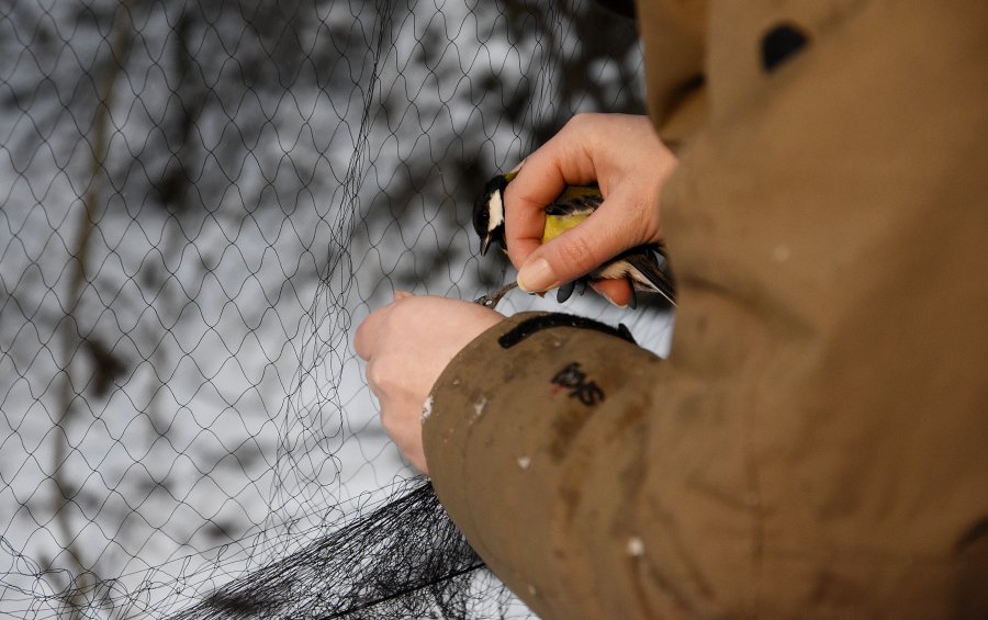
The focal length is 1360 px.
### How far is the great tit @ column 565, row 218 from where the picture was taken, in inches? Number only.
29.2

